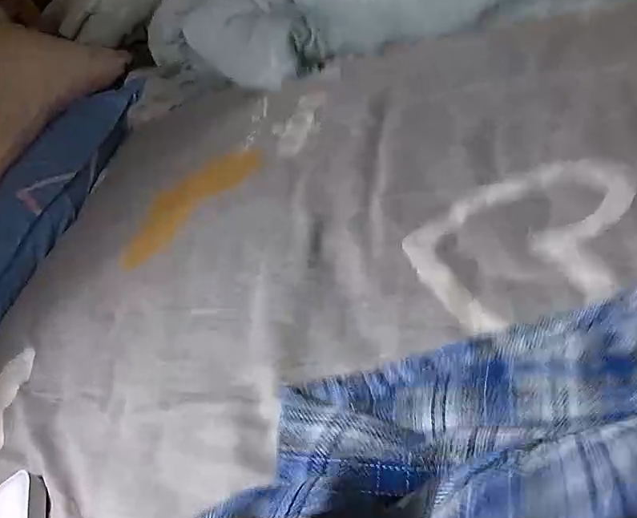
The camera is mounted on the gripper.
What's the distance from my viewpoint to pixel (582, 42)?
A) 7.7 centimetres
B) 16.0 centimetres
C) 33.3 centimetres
C
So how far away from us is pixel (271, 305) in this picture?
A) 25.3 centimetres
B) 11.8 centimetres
A
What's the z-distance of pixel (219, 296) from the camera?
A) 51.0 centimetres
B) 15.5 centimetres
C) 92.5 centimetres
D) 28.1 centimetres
D
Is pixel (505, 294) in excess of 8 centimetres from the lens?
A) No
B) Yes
B
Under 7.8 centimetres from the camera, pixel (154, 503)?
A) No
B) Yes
A
